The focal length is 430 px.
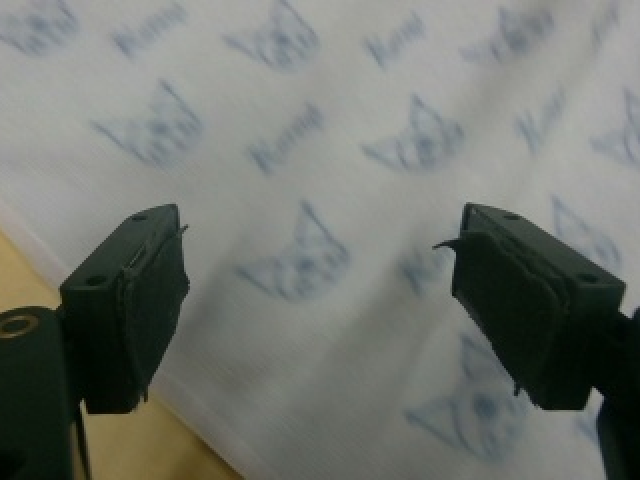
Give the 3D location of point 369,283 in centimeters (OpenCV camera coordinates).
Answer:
(1.6, 1.5, 15.0)

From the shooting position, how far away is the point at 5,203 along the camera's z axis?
0.139 m

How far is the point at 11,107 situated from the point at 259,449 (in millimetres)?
147

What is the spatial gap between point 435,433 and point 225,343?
7.4 centimetres

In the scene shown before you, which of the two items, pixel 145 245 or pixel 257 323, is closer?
pixel 145 245

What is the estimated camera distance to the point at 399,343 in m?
0.148

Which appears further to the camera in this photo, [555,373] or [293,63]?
[293,63]

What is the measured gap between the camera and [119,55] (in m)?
0.161

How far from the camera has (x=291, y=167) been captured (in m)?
0.160

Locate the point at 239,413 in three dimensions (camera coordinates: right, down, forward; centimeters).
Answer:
(-2.5, 5.4, 13.3)

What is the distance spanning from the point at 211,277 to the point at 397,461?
0.083 m

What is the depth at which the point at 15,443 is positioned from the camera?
0.049 meters

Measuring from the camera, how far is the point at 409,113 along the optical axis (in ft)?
0.578

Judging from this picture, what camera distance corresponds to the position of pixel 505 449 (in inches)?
5.72

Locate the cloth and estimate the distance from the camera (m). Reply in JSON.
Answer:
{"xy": [367, 181], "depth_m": 0.163}

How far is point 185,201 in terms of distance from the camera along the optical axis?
150mm

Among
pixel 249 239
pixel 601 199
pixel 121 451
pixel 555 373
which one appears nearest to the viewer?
pixel 555 373

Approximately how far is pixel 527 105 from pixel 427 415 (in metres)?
0.134
